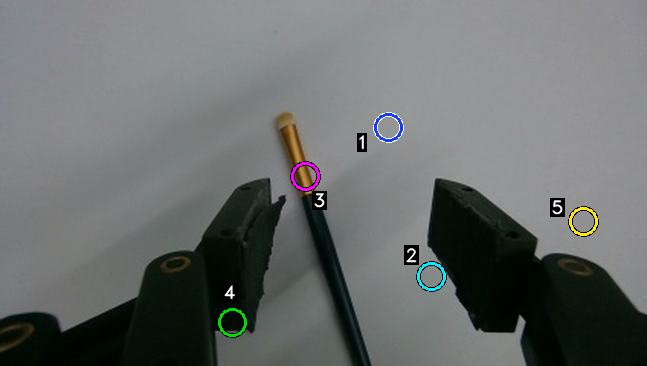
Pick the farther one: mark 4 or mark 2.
mark 2
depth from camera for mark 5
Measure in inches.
7 inches
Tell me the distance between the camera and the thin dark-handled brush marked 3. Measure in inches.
6 inches
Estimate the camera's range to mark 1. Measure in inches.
7 inches
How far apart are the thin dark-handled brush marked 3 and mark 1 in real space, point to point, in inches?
2 inches
